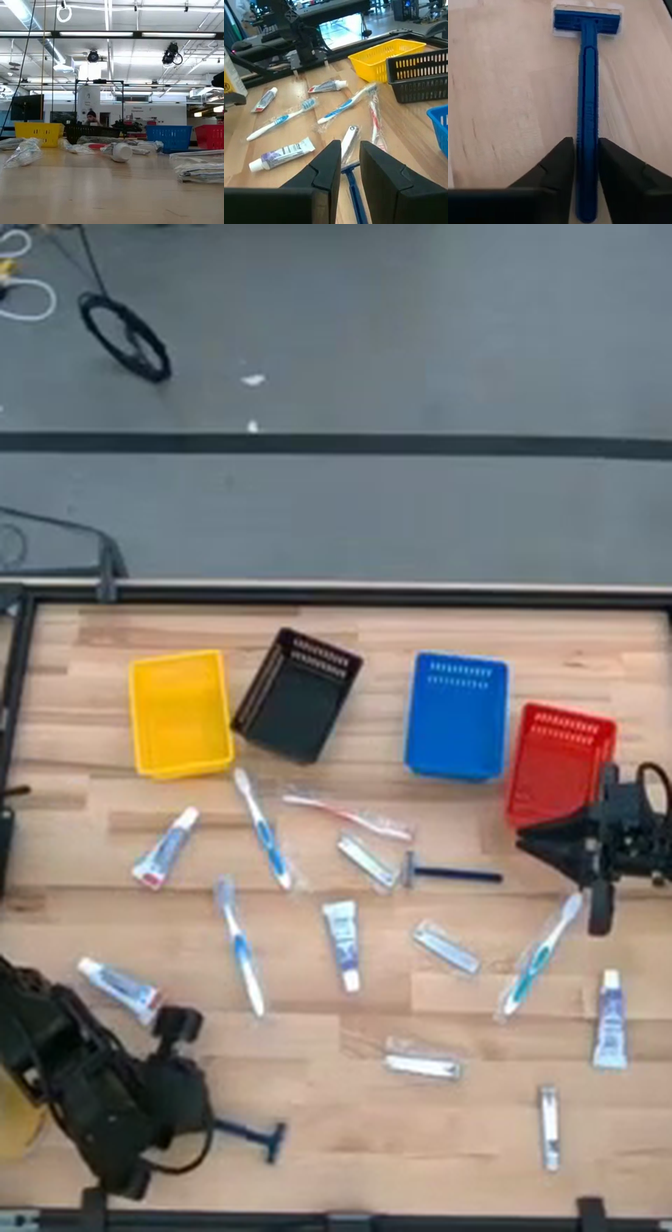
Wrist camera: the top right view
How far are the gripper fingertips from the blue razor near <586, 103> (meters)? About 0.024 meters.
